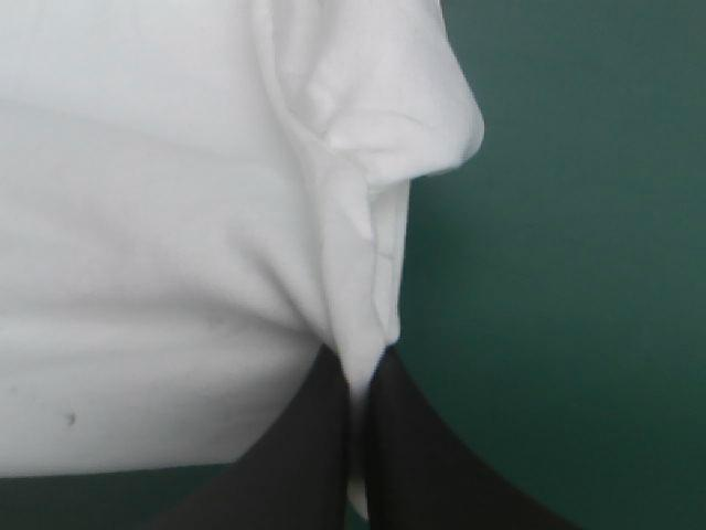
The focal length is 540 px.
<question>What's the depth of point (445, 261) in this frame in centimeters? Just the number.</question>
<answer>23.5</answer>
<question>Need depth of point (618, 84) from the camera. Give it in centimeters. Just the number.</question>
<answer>21.7</answer>
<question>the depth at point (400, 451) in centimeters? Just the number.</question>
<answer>7.8</answer>
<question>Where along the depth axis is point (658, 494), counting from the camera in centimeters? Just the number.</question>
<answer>25.0</answer>
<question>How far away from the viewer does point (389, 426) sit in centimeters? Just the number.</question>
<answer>8.5</answer>
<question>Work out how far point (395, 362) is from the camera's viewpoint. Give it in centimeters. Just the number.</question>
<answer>10.7</answer>
